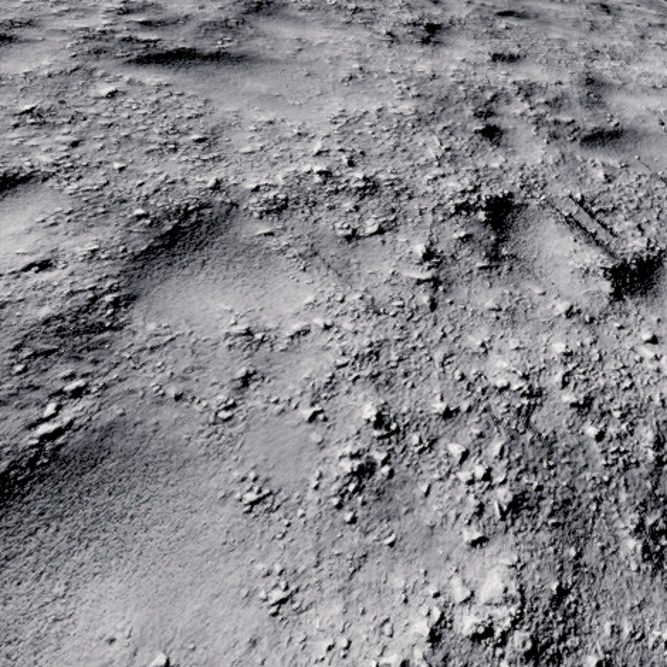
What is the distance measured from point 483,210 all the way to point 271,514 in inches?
105

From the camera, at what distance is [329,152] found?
3.62 meters

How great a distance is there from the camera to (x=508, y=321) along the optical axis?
2.58m

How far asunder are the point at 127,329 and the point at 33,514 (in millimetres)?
883

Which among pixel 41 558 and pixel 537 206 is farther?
pixel 537 206

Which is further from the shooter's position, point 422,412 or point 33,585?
point 422,412

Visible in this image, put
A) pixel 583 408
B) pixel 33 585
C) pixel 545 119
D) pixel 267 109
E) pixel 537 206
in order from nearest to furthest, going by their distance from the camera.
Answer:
pixel 33 585 → pixel 583 408 → pixel 537 206 → pixel 267 109 → pixel 545 119

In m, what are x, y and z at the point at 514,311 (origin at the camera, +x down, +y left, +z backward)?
(-0.13, -1.09, -2.65)

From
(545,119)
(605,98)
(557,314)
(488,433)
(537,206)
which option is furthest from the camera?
(605,98)

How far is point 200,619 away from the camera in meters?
1.44

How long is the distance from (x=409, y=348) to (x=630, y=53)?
25.5 ft

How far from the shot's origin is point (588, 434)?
2.10 metres

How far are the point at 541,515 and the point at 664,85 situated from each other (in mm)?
7020

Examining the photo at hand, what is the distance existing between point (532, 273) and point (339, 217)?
1.32 meters

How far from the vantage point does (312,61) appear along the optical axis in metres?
4.74

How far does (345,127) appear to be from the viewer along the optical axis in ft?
12.9

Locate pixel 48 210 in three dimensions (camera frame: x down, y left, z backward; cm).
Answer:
(-66, 156, -273)

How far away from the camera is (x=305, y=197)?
316 centimetres

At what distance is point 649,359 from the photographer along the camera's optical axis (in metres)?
2.51

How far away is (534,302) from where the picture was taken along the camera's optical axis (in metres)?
2.73

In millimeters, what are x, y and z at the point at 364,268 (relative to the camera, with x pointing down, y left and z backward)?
(-374, -191, -2740)

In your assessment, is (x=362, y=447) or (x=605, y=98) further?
(x=605, y=98)

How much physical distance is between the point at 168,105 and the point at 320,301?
2.29 metres
